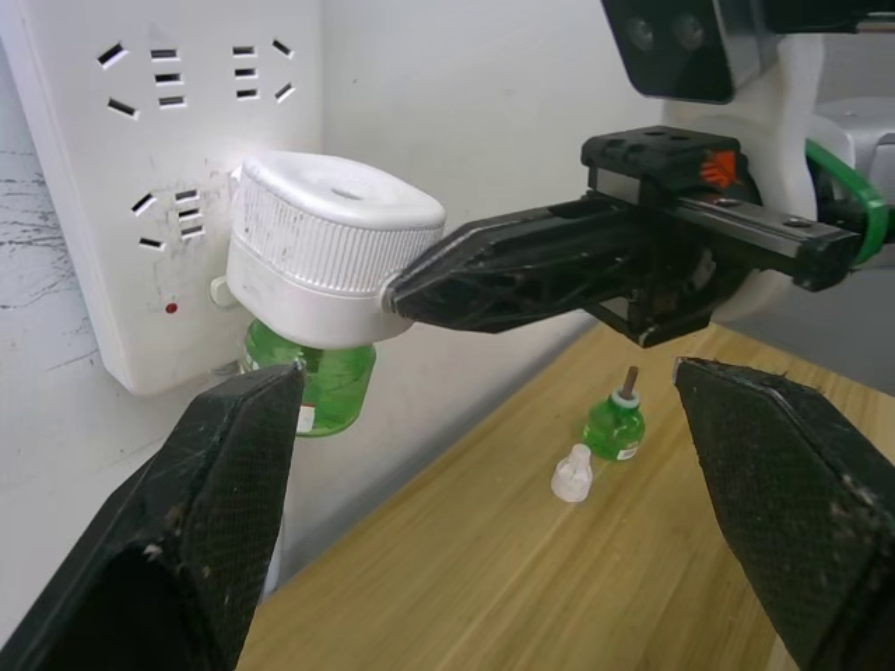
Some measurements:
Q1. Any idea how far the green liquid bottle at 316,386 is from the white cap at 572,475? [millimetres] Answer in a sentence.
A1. A string stretched from the green liquid bottle at 316,386 to the white cap at 572,475 would measure 254 mm.

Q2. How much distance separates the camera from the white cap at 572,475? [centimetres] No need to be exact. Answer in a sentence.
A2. The camera sees the white cap at 572,475 at a depth of 37 cm.

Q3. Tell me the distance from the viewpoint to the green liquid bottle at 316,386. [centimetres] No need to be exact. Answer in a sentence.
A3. The green liquid bottle at 316,386 lies at roughly 17 cm from the camera.

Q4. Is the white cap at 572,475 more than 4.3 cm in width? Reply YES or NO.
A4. NO

